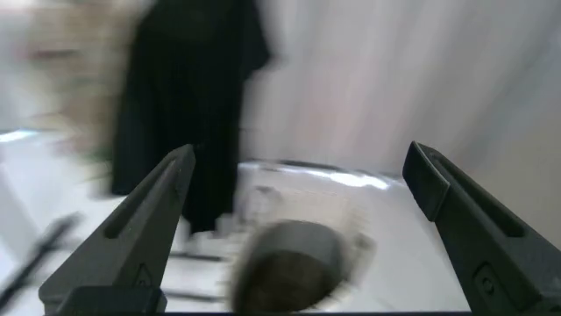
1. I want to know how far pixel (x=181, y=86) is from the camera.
54.3 cm
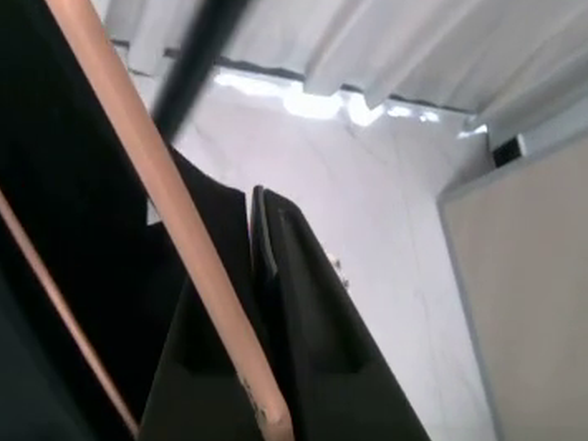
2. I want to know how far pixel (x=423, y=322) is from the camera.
144.4 cm
